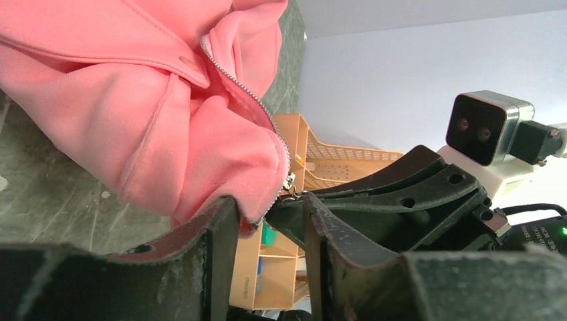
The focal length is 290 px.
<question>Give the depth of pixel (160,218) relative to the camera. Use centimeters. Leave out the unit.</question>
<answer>31.4</answer>
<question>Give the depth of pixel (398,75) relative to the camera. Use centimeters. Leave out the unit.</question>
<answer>78.6</answer>
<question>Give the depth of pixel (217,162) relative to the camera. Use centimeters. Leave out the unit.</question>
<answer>15.1</answer>
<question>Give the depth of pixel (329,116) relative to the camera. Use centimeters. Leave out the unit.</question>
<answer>82.2</answer>
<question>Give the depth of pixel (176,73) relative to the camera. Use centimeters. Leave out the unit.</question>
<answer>18.6</answer>
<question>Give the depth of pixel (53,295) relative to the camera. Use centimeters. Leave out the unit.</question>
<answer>3.3</answer>
